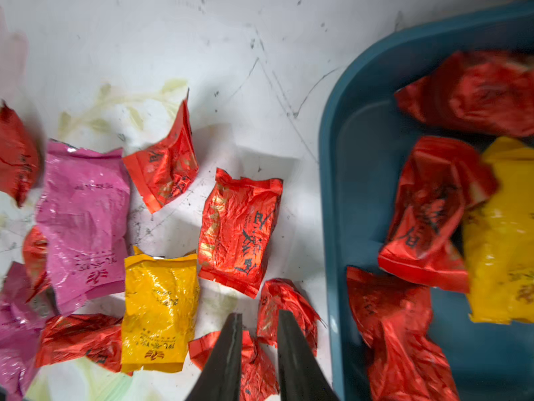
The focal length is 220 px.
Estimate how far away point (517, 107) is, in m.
0.114
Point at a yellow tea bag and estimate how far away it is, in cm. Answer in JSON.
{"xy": [161, 281], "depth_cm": 18.1}
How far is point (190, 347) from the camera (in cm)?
17.9
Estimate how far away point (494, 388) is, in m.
0.171
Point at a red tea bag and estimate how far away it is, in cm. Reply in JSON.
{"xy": [446, 181], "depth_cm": 13.9}
